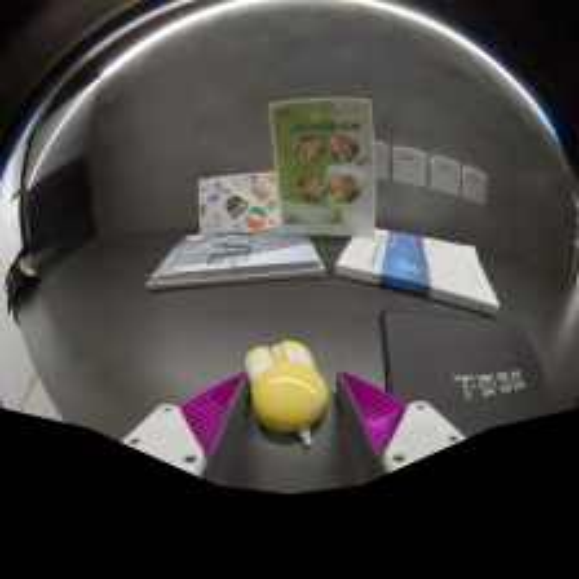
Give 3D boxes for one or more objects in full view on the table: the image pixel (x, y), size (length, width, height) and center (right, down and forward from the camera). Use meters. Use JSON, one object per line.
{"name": "yellow computer mouse", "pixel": [288, 394], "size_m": [0.074, 0.051, 0.058], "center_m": [-0.004, 0.078, 0.164]}

